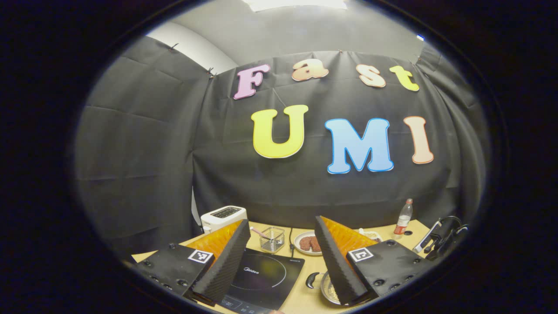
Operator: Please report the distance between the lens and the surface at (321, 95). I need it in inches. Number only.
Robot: 28.9
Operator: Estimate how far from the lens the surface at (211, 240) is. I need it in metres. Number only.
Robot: 0.092
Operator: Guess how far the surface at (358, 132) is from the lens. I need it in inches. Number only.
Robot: 25.9
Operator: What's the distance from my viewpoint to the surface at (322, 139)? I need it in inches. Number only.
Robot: 28.0
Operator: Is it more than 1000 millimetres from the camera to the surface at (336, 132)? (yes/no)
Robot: No.
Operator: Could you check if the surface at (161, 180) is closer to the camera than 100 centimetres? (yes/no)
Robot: Yes.
